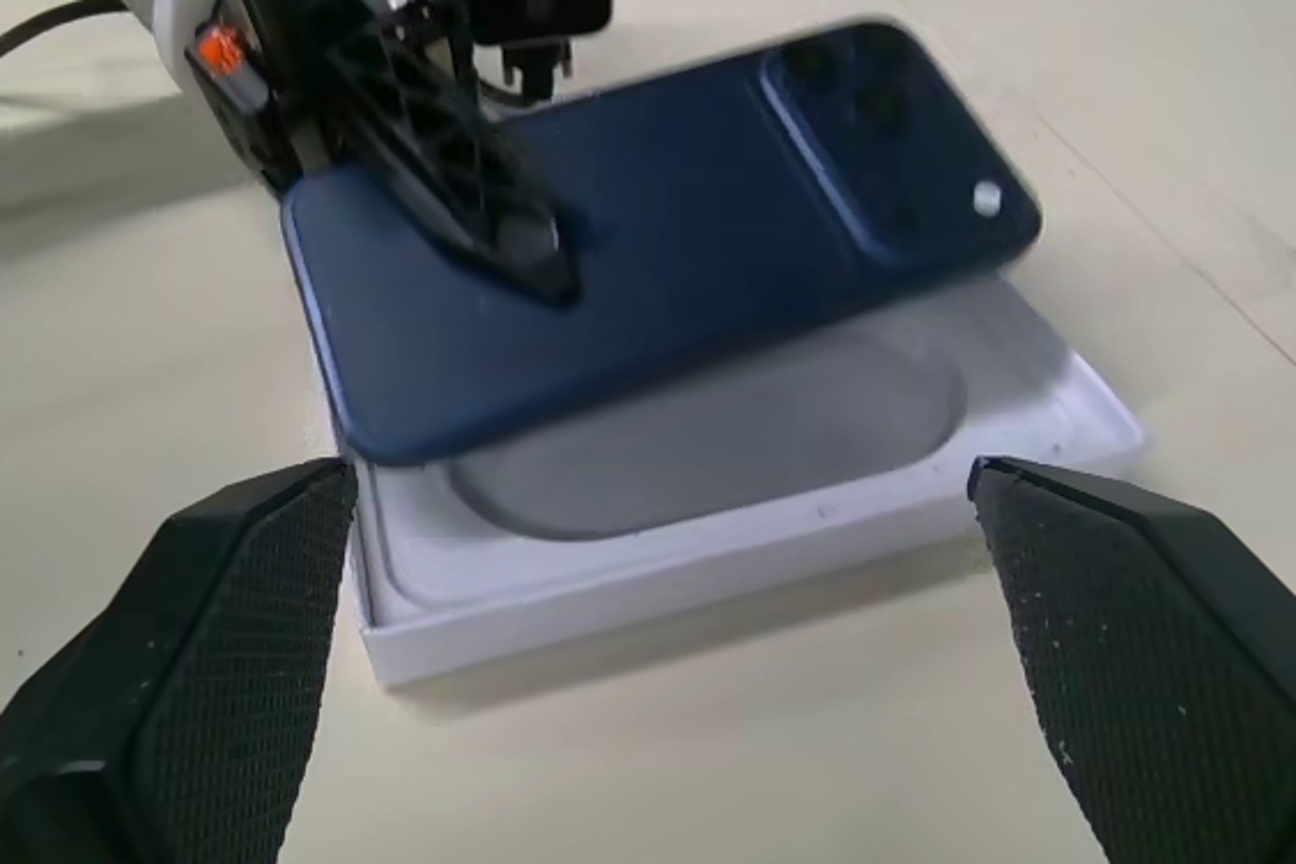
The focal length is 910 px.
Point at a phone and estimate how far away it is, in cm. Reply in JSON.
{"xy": [747, 196], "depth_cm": 20.1}
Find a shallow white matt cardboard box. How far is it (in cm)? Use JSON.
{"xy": [492, 541], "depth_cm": 20.3}
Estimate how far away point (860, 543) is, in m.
0.200
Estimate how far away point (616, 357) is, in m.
0.184
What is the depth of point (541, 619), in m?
0.188
